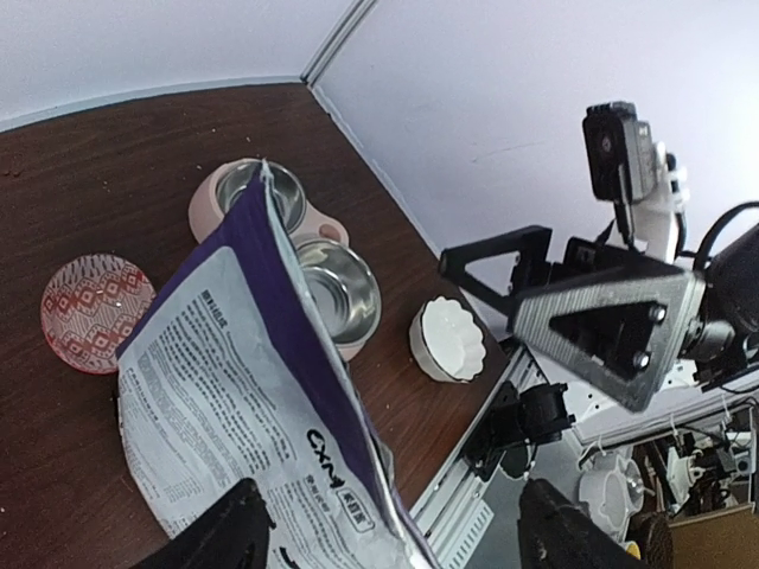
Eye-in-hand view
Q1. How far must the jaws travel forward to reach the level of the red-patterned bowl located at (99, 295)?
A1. 9.3in

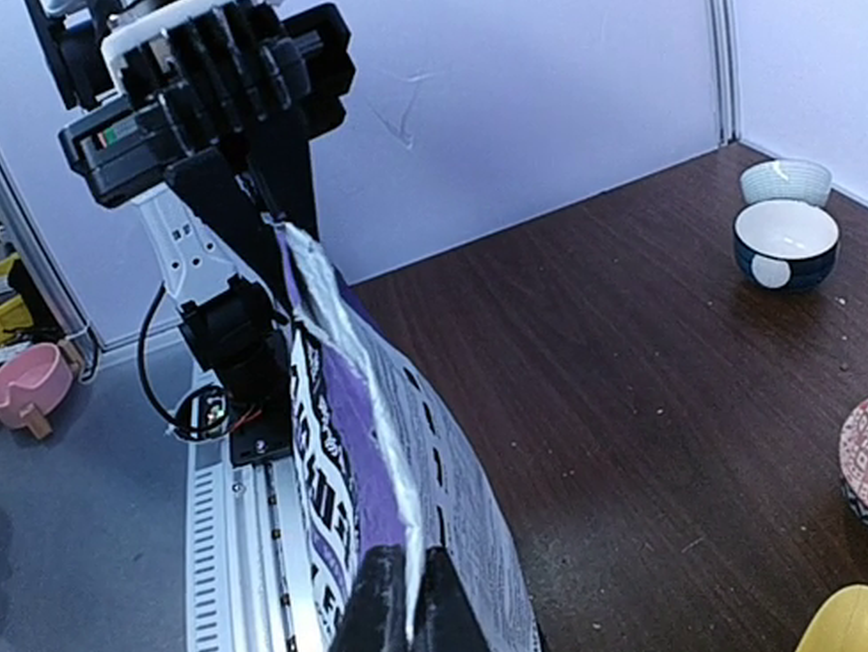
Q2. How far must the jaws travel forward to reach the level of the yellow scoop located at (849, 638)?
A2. 2.0in

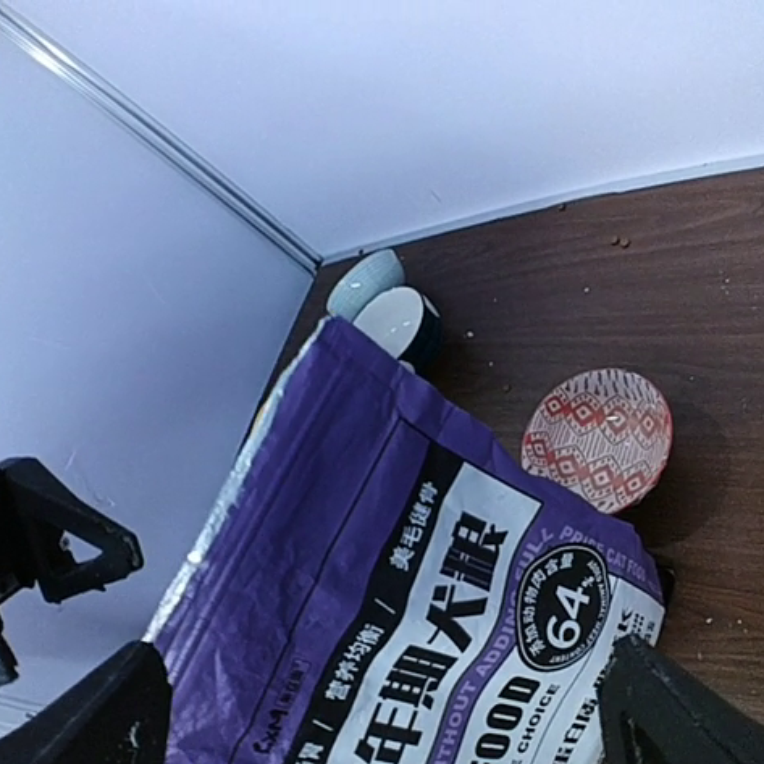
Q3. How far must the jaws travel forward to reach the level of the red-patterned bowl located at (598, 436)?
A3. 11.9in

